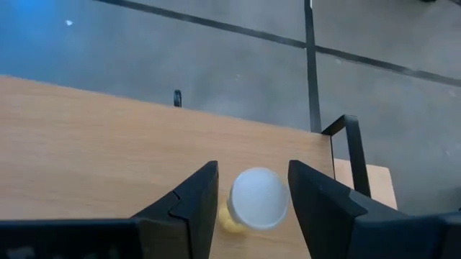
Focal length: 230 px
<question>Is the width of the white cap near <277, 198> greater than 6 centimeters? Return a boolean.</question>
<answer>false</answer>
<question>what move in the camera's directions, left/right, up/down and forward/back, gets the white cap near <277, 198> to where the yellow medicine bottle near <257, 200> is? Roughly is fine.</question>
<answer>left by 1 centimeter, down by 0 centimeters and back by 0 centimeters</answer>
